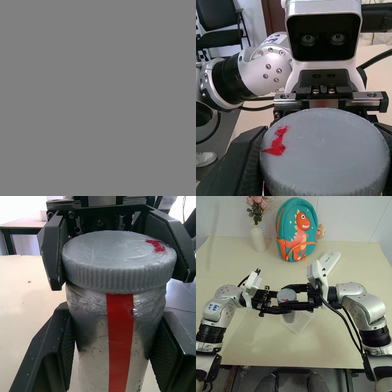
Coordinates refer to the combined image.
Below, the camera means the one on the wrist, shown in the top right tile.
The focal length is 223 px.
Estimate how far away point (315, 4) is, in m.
0.109
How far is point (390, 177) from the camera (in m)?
0.081
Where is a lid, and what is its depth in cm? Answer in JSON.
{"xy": [323, 157], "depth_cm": 7.4}
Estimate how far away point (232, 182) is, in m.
0.060
